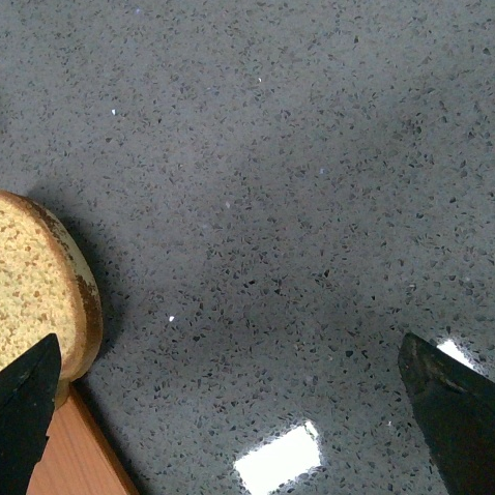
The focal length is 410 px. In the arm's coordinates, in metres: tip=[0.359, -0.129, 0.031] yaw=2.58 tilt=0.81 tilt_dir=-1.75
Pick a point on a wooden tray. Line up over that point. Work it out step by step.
Wooden tray: pixel (79, 464)
Where the gripper would land: (277, 342)
Error right in the image ≈ -0.100 m
Error up in the image ≈ -0.061 m
Image right, in the arm's axes = (cos(yaw), sin(yaw)) = (cos(2.58), sin(2.58)) = (-0.846, 0.533)
Image up, in the arm's axes = (-sin(yaw), cos(yaw)) = (-0.533, -0.846)
Move = error right × image right + error up × image up = -0.100 × (-0.846, 0.533) + (-0.061) × (-0.533, -0.846) = (0.117, -0.002) m
Target = tip + move = (0.359, -0.129) + (0.117, -0.002) = (0.476, -0.131) m
Distance to move = √(0.117² + (-0.002)²) = 0.117 m
Already lined up (within 0.02 m)? 0.117 ≥ 0.02, so no
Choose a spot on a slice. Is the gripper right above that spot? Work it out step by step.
Slice: pixel (5, 280)
Where the gripper would land: (277, 342)
Error right in the image ≈ -0.119 m
Error up in the image ≈ 0.028 m
Image right, in the arm's axes = (cos(yaw), sin(yaw)) = (cos(2.58), sin(2.58)) = (-0.846, 0.533)
Image up, in the arm's axes = (-sin(yaw), cos(yaw)) = (-0.533, -0.846)
Move = error right × image right + error up × image up = -0.119 × (-0.846, 0.533) + 0.028 × (-0.533, -0.846) = (0.086, -0.087) m
Target = tip + move = (0.359, -0.129) + (0.086, -0.087) = (0.445, -0.216) m
Distance to move = √(0.086² + (-0.087)²) = 0.122 m
Lined up (within 0.02 m)? 0.122 ≥ 0.02, so no
